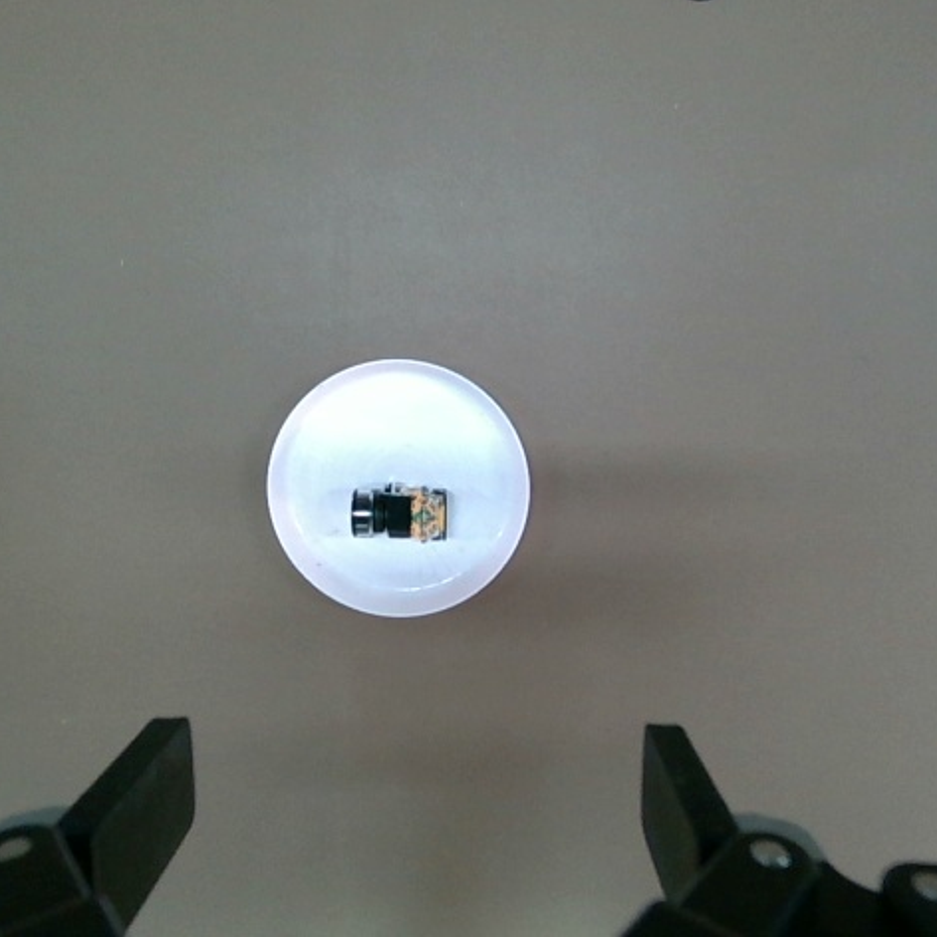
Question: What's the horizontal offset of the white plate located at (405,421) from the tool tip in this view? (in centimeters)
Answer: 3.5 centimeters left

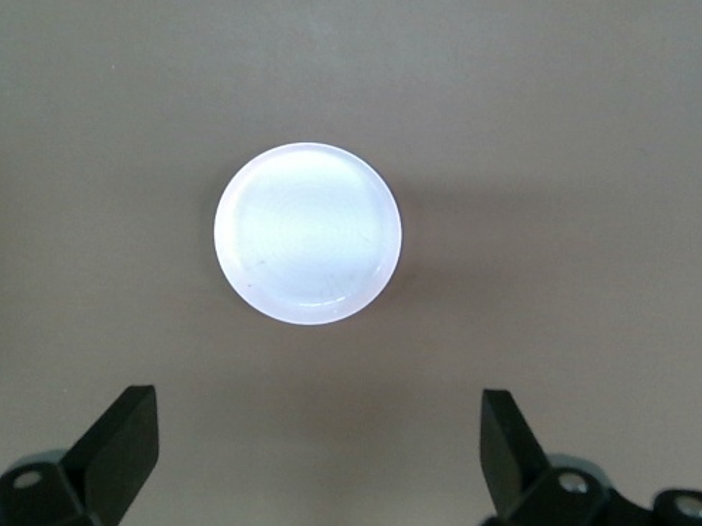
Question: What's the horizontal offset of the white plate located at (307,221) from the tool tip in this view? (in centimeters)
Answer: 3.9 centimeters left

